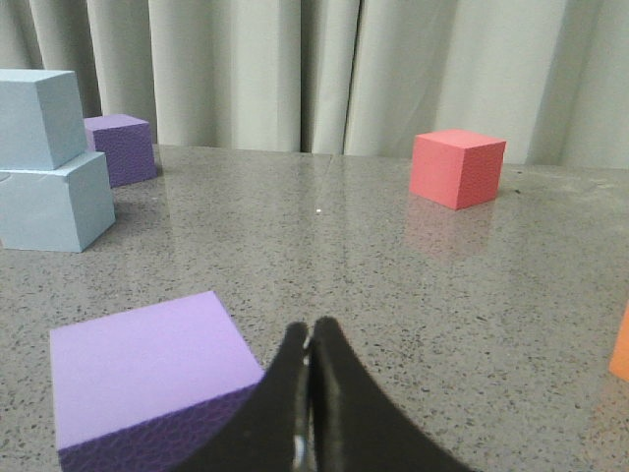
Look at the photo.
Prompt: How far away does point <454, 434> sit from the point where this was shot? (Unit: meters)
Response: 0.214 m

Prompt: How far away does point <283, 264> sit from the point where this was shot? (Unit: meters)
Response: 0.352 m

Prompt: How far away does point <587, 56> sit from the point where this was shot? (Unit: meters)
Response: 0.583 m

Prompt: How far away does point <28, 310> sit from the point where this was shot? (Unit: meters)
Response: 0.294 m

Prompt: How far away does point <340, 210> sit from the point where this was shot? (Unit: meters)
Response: 0.451 m

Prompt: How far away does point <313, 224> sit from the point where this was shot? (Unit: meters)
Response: 0.418 m

